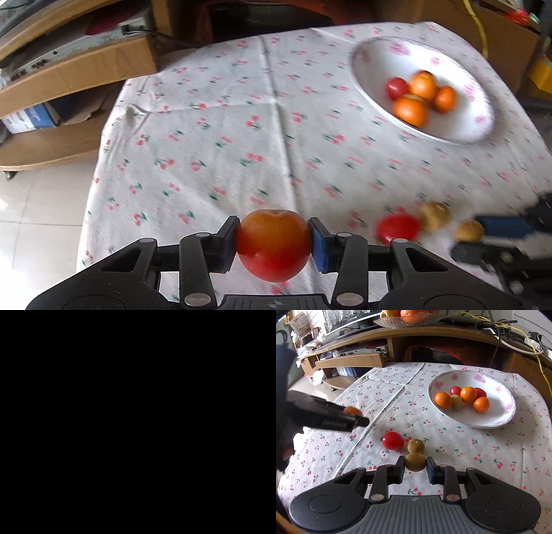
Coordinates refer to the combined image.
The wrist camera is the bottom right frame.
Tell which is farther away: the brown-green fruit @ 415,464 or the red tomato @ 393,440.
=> the red tomato
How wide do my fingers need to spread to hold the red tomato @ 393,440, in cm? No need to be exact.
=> about 4 cm
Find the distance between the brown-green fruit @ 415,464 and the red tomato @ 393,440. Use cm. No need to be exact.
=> about 7 cm
